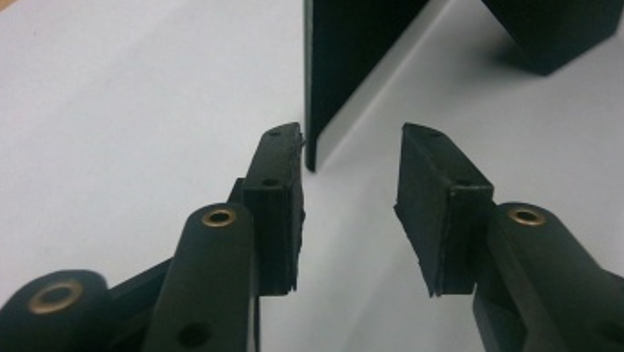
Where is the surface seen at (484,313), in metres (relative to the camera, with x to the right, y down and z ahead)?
(0.034, 0.027, 0.075)

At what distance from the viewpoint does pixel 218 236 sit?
0.071 m

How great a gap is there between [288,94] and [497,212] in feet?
0.482

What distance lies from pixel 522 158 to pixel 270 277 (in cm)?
12.6

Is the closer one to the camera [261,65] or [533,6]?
[533,6]

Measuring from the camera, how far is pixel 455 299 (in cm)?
13.4

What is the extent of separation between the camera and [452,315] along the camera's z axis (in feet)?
0.430

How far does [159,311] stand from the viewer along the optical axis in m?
0.056

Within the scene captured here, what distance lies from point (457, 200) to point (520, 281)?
0.79 inches

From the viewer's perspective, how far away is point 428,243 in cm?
8.6

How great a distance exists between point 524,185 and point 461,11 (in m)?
0.118

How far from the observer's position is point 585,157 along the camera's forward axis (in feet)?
0.507

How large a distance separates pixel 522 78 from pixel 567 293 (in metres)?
0.156

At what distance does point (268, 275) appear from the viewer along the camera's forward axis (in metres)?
0.085

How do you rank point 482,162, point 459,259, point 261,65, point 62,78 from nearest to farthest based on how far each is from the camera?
point 459,259
point 482,162
point 261,65
point 62,78

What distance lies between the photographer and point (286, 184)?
0.080m

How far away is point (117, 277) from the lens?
0.531 feet

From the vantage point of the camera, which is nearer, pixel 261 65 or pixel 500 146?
pixel 500 146

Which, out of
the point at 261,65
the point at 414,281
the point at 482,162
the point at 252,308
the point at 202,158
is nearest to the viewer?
the point at 252,308

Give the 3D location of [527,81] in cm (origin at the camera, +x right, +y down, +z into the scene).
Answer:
(10.3, -4.5, 18.2)

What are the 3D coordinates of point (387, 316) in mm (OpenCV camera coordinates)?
(26, 49, 135)

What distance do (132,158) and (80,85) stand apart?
80 millimetres

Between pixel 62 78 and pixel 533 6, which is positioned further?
pixel 62 78
